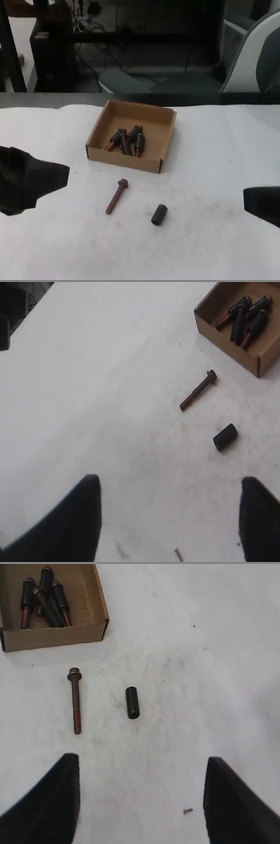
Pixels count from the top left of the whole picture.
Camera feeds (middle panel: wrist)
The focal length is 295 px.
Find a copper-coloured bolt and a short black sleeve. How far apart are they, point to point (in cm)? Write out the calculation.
Copper-coloured bolt: at (197, 390), depth ≈ 42.6 cm
Short black sleeve: at (225, 437), depth ≈ 37.5 cm
Offset across the image ≈ 7.0 cm
Depth offset = 42.6 - 37.5 = 5.1 cm
Distance = √(offset across the image² + depth offset²) = √(7.0² + 5.1²) = 8.7 cm
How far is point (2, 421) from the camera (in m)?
0.51
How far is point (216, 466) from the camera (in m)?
0.38
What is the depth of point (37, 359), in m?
0.55
